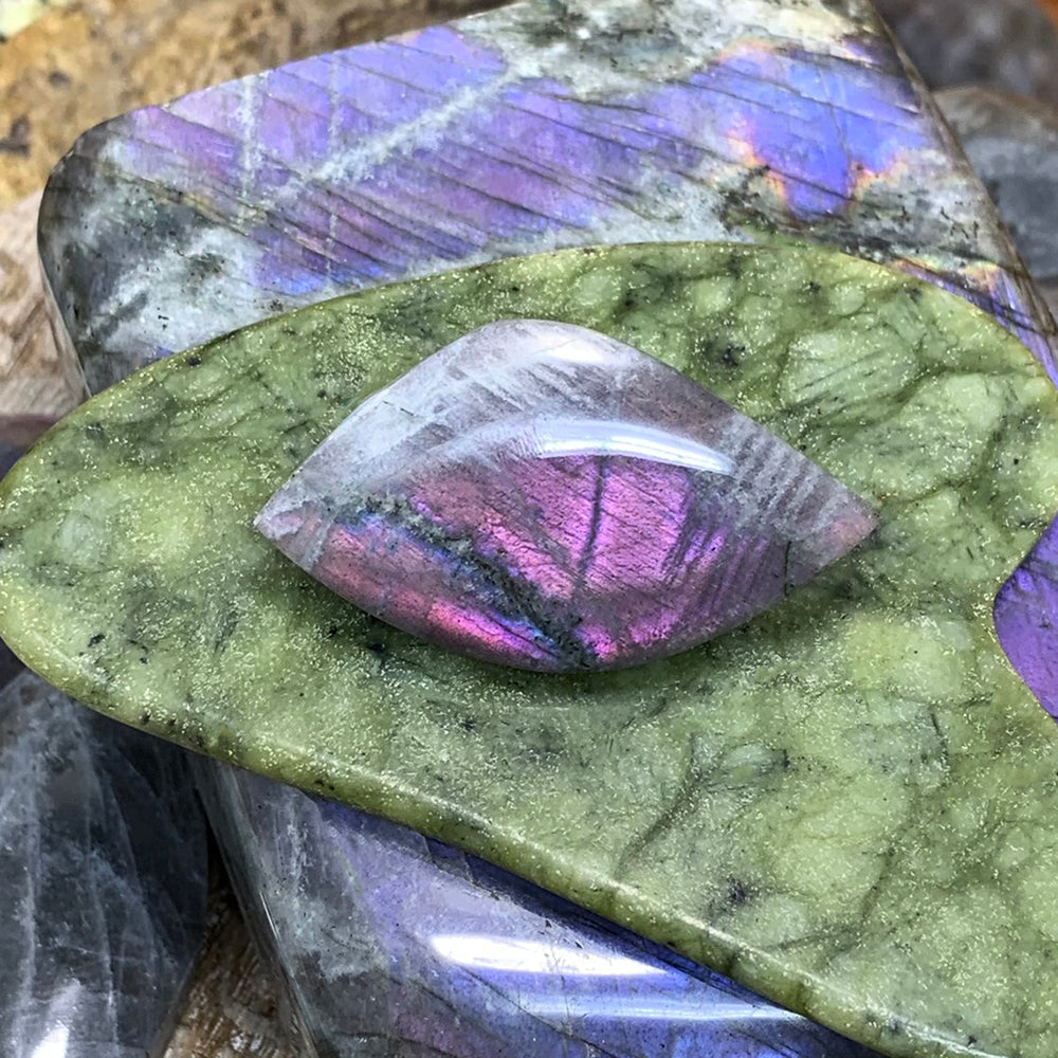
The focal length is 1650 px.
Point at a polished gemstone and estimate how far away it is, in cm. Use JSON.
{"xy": [561, 506], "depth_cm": 8.5}
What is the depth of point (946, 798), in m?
0.086
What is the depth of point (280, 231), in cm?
10.5
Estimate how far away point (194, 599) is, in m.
0.089
